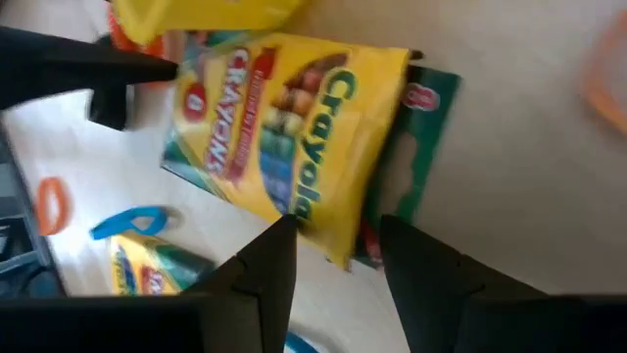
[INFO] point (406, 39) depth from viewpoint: 10.0 centimetres
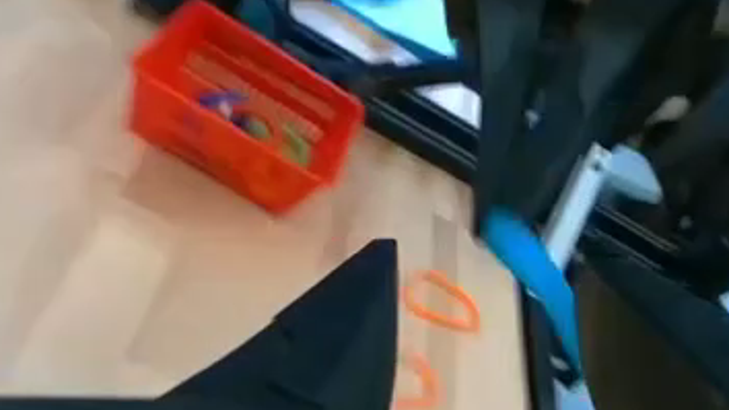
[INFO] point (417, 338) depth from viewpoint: 48.6 centimetres
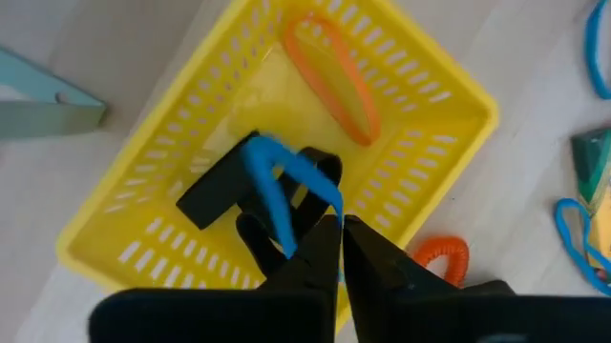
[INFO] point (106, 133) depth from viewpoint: 16.1 centimetres
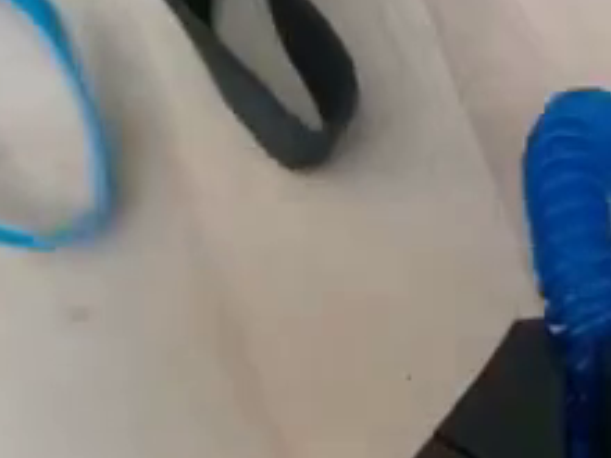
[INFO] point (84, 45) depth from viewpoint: 15.8 centimetres
